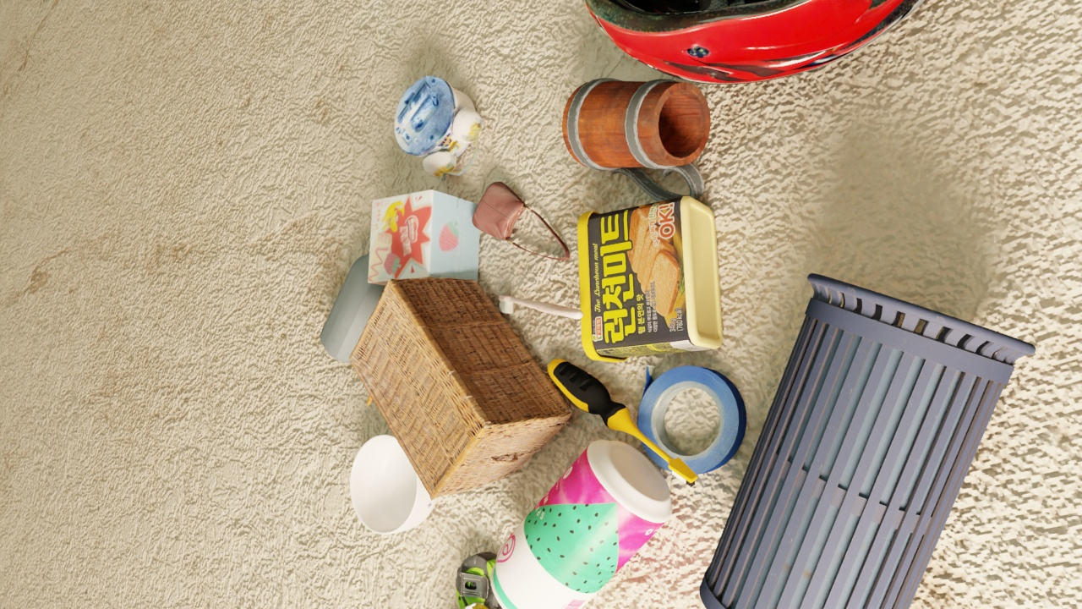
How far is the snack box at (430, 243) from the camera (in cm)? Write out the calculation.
Edge pixels: (369, 237), (479, 237)
Real span ≈ 11.8 cm
Span in the image = 479 - 369 = 110 px
Focal length ≈ 780 px
Distance from the camera = focal length × real span / span in the image = 780 × 11.8 / 110 = 83.7 cm
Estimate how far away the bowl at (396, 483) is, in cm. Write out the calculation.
Edge pixels: (362, 445), (412, 529)
Real span ≈ 10.5 cm
Span in the image = √((412 - 362)² + (529 - 445)²) = 98 px
Distance from the camera = focal length × real span / span in the image = 780 × 10.5 / 98 = 83.6 cm
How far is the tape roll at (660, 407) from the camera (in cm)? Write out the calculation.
Edge pixels: (636, 421), (746, 421)
Real span ≈ 9.3 cm
Span in the image = 746 - 636 = 110 px
Distance from the camera = focal length × real span / span in the image = 780 × 9.3 / 110 = 65.9 cm
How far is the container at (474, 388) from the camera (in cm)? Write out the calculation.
Edge pixels: (386, 285), (519, 468)
Real span ≈ 21.9 cm
Span in the image = √((519 - 386)² + (468 - 285)²) = 226 px
Distance from the camera = focal length × real span / span in the image = 780 × 21.9 / 226 = 75.6 cm
